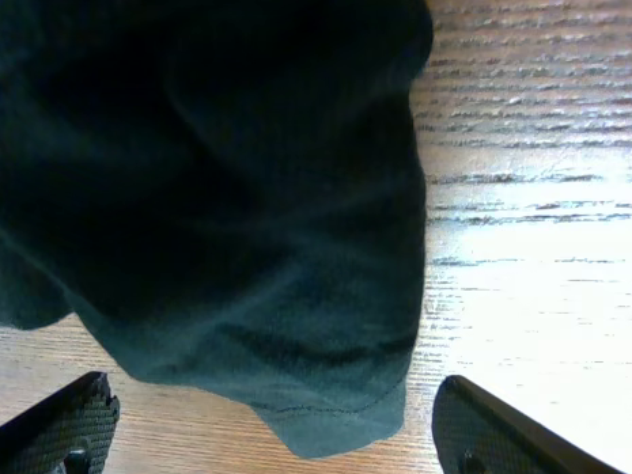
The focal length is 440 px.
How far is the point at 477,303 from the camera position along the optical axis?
0.362ft

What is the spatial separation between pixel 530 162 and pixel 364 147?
38mm

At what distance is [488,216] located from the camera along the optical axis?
0.324 feet

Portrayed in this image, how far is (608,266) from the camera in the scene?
103 mm

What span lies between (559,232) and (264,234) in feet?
0.21

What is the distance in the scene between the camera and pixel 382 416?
11.5cm

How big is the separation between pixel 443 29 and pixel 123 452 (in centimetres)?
17.1

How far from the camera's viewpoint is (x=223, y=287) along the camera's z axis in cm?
8.3

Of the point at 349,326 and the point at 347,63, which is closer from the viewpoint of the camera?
the point at 347,63

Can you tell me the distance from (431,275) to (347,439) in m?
0.05

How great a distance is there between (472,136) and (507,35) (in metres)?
0.02

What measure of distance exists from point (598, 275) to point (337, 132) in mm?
71

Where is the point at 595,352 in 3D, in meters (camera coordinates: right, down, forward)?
(0.068, 0.028, 0.115)

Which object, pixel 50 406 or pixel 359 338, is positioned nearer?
pixel 50 406

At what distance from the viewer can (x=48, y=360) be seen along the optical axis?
0.450 ft

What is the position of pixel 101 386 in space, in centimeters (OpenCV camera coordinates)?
(-4.4, 3.0, 8.6)

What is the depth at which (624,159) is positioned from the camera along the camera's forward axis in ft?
0.30

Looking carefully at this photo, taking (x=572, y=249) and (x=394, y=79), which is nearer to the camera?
(x=394, y=79)

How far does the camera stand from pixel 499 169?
3.67 inches

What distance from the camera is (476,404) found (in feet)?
0.26

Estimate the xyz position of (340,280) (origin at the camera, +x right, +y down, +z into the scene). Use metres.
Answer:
(0.005, 0.009, 0.088)
